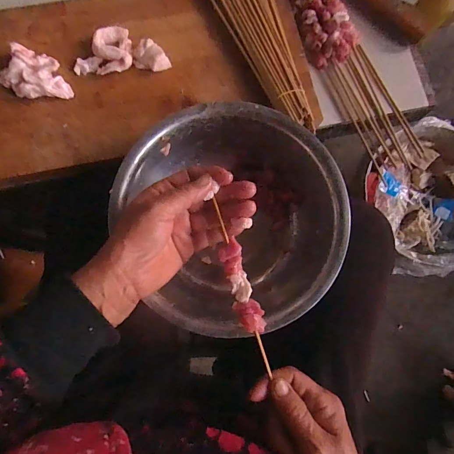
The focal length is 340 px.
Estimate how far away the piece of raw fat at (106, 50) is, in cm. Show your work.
Edges: (75, 61), (132, 61)
Physical size ≈ 6.6 cm
Size in pixels = 132 − 75 = 57 px
Distance = focal length × physical size ÷ size in pixels = 340 × 6.6 ÷ 57 = 39.4 cm
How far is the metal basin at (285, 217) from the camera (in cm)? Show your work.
Edges: (107, 220), (350, 220)
Physical size ≈ 26.3 cm
Size in pixels = 350 − 107 = 243 px
Distance = focal length × physical size ÷ size in pixels = 340 × 26.3 ÷ 243 = 36.8 cm
